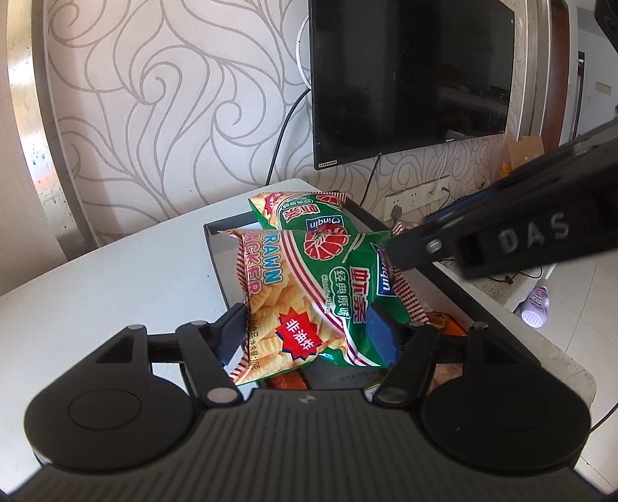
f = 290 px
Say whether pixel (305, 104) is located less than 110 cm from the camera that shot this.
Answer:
yep
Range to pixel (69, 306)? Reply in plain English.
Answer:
From the viewpoint of this photo, pixel (69, 306) is 25.1 cm away.
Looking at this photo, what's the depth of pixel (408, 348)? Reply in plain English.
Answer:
The camera is separated from pixel (408, 348) by 8.2 cm.
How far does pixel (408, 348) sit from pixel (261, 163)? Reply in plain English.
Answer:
Pixel (261, 163) and pixel (408, 348) are 53.5 cm apart.
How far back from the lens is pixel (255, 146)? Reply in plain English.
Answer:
By my estimate, pixel (255, 146) is 54.0 cm from the camera.
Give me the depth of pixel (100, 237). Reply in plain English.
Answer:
The camera sees pixel (100, 237) at a depth of 44.6 cm.
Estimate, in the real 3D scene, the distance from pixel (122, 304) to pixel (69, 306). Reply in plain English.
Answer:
Taking depth into account, pixel (122, 304) and pixel (69, 306) are 8.8 cm apart.
